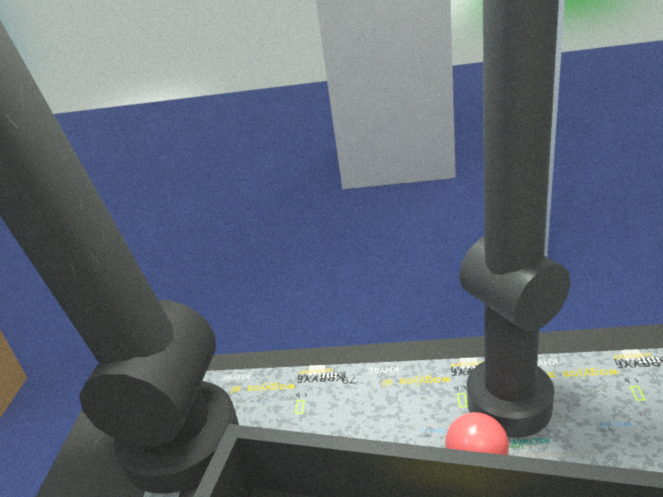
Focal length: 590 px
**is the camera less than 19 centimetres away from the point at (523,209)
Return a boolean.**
False

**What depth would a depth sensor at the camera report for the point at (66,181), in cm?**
Around 45.3 centimetres.

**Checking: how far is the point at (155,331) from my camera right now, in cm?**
About 52.9 centimetres.

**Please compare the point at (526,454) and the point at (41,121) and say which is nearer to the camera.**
Pretty sure it's the point at (41,121).

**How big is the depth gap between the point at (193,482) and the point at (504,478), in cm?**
The point at (193,482) is 10.3 centimetres farther back.

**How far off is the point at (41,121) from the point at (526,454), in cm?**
~51.0 centimetres

